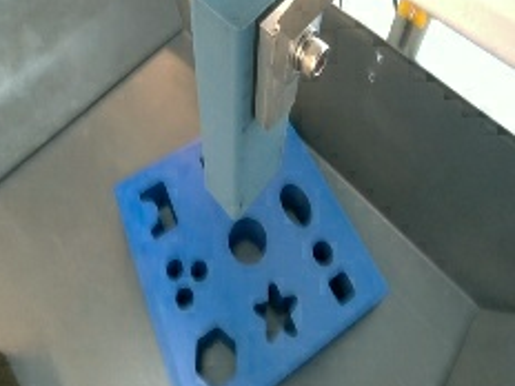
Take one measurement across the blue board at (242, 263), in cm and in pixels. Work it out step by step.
Real span: about 22.3 cm
Edges: (152, 316), (338, 208)
Span in pixels = sqrt((338 - 152)^2 + (316 - 208)^2) = 215 px
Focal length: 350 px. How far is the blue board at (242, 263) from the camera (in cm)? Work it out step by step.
Depth = focal length * real span / span in pixels = 350 * 22.3 / 215 = 36.3 cm
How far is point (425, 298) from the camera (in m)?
0.40
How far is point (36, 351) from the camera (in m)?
0.39
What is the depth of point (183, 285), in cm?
36.3
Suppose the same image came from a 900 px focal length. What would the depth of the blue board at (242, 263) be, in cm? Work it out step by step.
Depth = focal length * real span / span in pixels = 900 * 22.3 / 215 = 93.3 cm
